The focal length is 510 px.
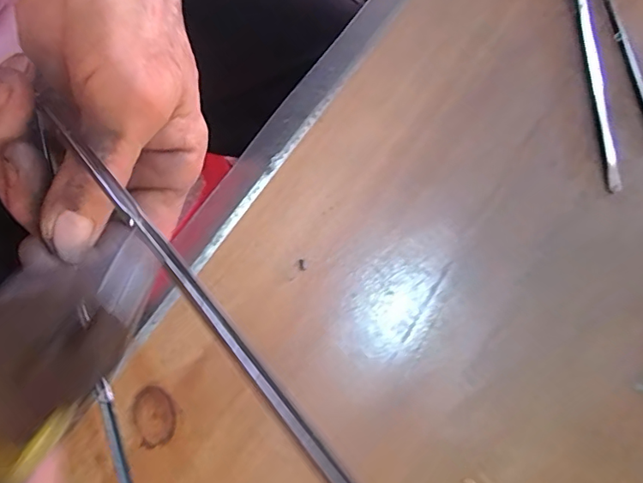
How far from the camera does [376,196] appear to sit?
233 mm

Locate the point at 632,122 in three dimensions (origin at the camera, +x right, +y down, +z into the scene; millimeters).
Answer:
(137, -57, 255)

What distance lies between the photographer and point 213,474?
7.92 inches

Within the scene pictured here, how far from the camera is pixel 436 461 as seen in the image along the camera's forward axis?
0.214 m

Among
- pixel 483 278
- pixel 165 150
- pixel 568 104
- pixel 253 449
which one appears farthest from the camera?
pixel 568 104

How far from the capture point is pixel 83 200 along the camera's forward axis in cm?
15.5

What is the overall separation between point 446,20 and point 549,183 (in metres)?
0.093

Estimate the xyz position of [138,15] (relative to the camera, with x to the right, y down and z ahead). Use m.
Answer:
(-0.060, -0.075, 0.152)

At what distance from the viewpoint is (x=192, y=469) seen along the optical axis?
0.658 feet

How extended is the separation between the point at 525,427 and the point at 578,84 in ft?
0.500

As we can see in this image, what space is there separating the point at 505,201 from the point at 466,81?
0.061 meters

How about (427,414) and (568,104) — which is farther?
(568,104)

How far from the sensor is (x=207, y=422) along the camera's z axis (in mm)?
204

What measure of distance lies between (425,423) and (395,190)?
9.2 centimetres

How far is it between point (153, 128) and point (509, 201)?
159mm

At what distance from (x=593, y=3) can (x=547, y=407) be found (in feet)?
0.614

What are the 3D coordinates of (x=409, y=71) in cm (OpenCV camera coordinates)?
(4.1, -8.4, 25.1)

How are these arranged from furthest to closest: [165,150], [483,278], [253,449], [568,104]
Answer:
1. [568,104]
2. [483,278]
3. [253,449]
4. [165,150]

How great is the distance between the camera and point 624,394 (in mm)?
228

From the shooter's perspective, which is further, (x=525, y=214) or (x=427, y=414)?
(x=525, y=214)

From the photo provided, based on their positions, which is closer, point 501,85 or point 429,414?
point 429,414

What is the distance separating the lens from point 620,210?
0.247 meters

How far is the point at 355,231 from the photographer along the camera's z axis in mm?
227
